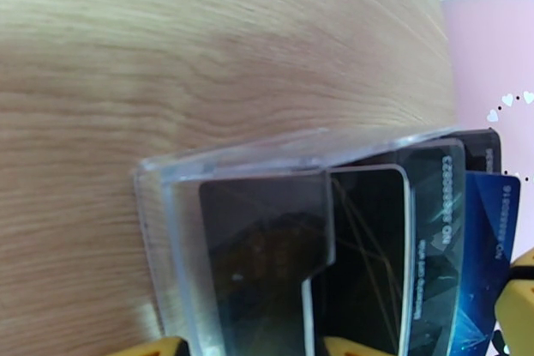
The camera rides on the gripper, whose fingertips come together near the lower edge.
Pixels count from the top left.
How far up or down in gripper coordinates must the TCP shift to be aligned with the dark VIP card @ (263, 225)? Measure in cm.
up by 3.7
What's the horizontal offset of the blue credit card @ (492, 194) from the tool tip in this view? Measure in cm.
right by 8.4
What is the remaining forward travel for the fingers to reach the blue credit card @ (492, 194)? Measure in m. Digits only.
0.031
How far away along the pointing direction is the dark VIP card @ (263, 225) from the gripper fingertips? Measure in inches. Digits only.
0.4
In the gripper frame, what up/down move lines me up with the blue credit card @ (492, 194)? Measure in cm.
up by 3.0
